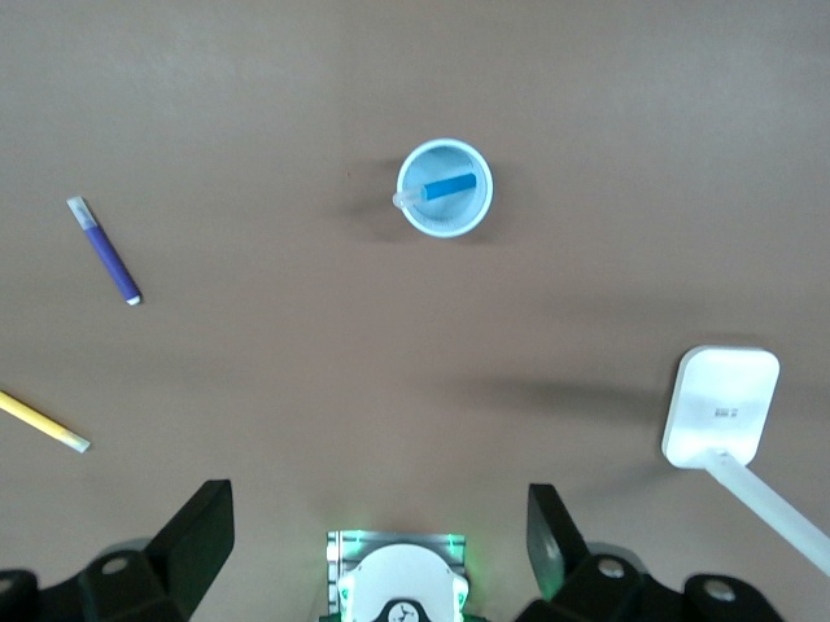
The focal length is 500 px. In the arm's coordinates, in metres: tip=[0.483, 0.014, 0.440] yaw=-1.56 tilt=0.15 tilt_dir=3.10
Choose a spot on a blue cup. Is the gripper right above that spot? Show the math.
Blue cup: pixel (483, 206)
Spot straight below the gripper: (407, 263)
Offset right in the image ~ 0.075 m
Offset up in the image ~ 0.071 m
Image right, in the arm's axes = (cos(yaw), sin(yaw)) = (cos(-1.56), sin(-1.56)) = (0.011, -1.000)
Image up, in the arm's axes = (-sin(yaw), cos(yaw)) = (1.000, 0.011)
Move = offset right * image right + offset up * image up = 0.075 * (0.011, -1.000) + 0.071 * (1.000, 0.011) = (0.072, -0.074) m
Target = tip + move = (0.483, 0.014) + (0.072, -0.074) = (0.555, -0.060) m
Length of the move = sqrt(0.072**2 + (-0.074)**2) = 0.103 m
Lined up (within 0.02 m)? 0.103 >= 0.02, so no
